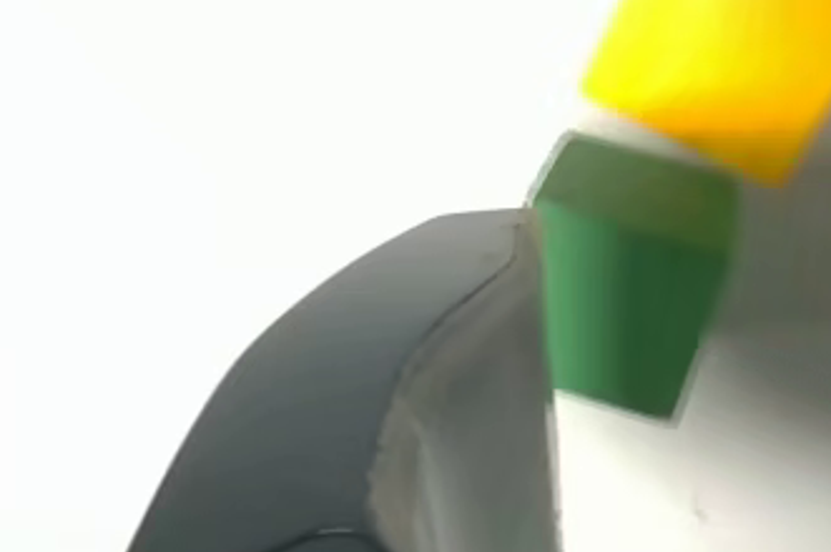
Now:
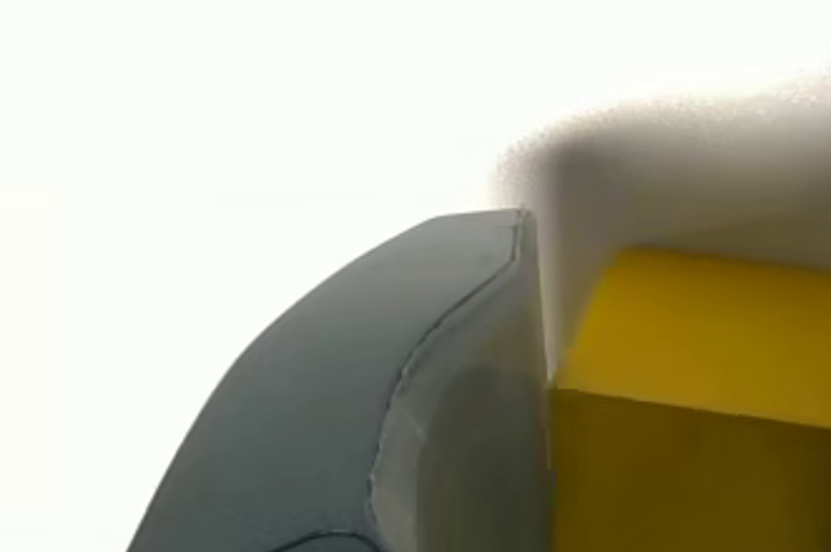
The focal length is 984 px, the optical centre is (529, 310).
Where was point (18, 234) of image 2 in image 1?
out of view
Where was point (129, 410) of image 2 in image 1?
[173, 42]
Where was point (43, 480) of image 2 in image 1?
[61, 129]
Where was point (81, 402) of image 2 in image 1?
[124, 34]
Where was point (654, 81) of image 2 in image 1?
out of view
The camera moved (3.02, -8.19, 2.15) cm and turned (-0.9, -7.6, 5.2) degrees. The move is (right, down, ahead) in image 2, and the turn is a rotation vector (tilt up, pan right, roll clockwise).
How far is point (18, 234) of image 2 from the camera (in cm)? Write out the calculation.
Same point in image 1: out of view, so can't triangulate
Depth by eye ≈ 19.7 cm
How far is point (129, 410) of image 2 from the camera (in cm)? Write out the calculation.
Same point in image 1: (173, 42)
Lens distortion: small
Without the rotation = (173, 42) rotated by (0.9, 7.6, -5.2) degrees = (291, 63)
Disparity in y = 63 - 410 = -347 px
Pixels from centre = 63 - 310 = -247 px
Depth = (focal length × move down - pixels from centre × move ahead) / disparity = (984 × (-8.19) - (-247) × 2.15) / (-347) = (-8058.96 - (-531.05)) / (-347) = -7527.91 / (-347) = 21.7 cm
